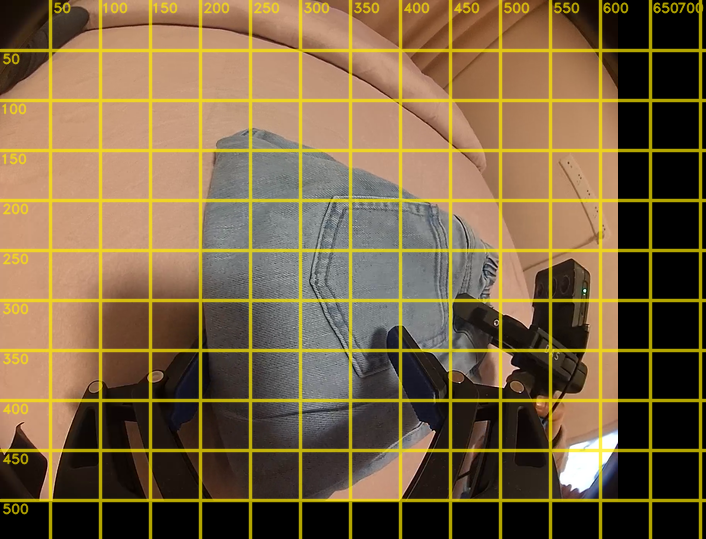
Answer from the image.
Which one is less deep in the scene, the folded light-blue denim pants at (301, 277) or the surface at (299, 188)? the folded light-blue denim pants at (301, 277)
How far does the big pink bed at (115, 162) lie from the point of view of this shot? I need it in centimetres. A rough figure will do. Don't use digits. ten centimetres
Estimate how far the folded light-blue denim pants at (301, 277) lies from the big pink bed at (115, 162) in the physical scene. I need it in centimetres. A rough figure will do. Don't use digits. fourteen centimetres
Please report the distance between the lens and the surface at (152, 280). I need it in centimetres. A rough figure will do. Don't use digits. ten centimetres
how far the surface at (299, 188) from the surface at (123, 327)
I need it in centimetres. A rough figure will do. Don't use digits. twelve centimetres
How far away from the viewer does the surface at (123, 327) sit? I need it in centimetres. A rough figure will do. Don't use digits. eight centimetres
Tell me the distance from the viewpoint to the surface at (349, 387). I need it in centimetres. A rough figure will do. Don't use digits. ten centimetres
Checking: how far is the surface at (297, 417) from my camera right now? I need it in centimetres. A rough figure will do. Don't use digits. eight centimetres
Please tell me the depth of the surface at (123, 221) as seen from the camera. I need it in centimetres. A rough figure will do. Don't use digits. ten centimetres
